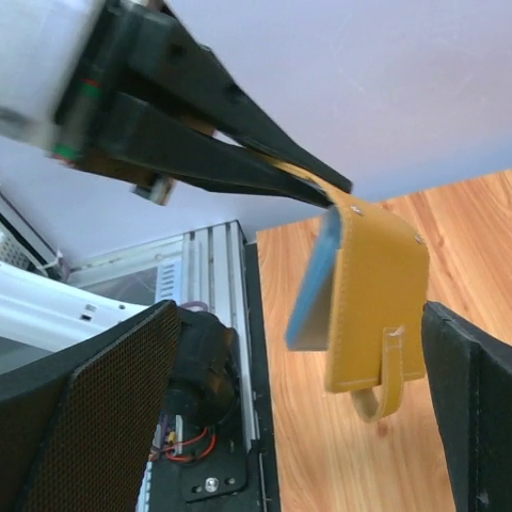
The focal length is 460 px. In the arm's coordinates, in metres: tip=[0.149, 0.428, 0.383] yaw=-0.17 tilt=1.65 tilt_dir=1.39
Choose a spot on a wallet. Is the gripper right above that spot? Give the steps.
Wallet: at (361, 299)
Going straight down, the gripper lands at: (321, 384)
Offset right in the picture ≈ 0.019 m
Offset up in the picture ≈ 0.031 m
Picture right, in the arm's axes = (cos(yaw), sin(yaw)) = (cos(-0.17), sin(-0.17)) = (0.986, -0.169)
Picture up, in the arm's axes = (-sin(yaw), cos(yaw)) = (0.169, 0.986)
Move = offset right × picture right + offset up × picture up = 0.019 × (0.986, -0.169) + 0.031 × (0.169, 0.986) = (0.024, 0.027) m
Goal = tip + move = (0.149, 0.428) + (0.024, 0.027) = (0.173, 0.455) m
Distance to move = √(0.024² + 0.027²) = 0.036 m
Lined up (within 0.02 m)? 0.036 ≥ 0.02, so no
